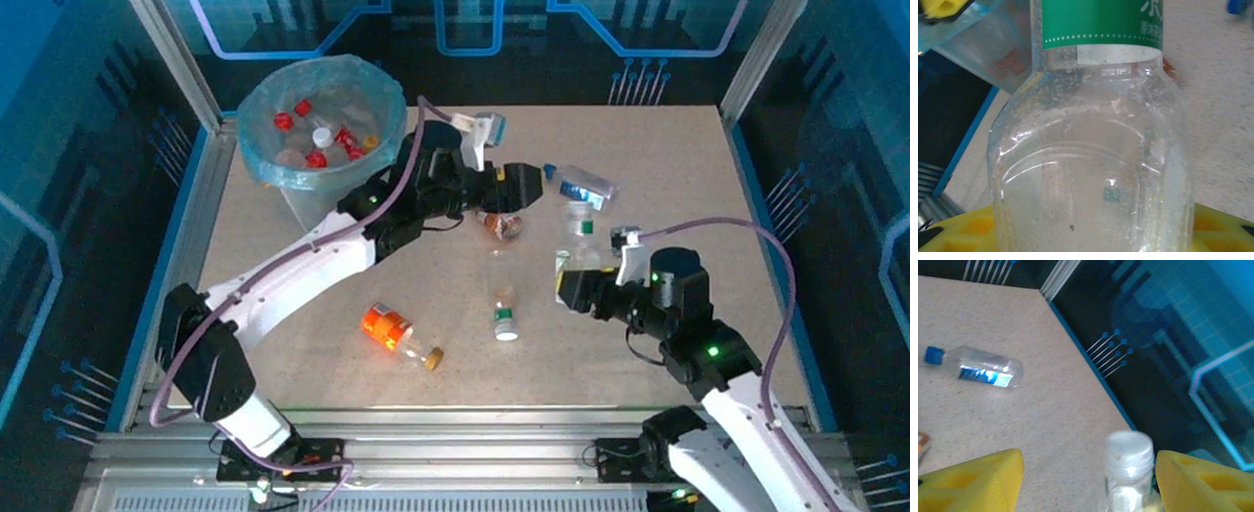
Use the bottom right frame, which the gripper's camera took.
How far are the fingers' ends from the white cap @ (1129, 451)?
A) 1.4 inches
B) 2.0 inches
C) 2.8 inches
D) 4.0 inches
C)
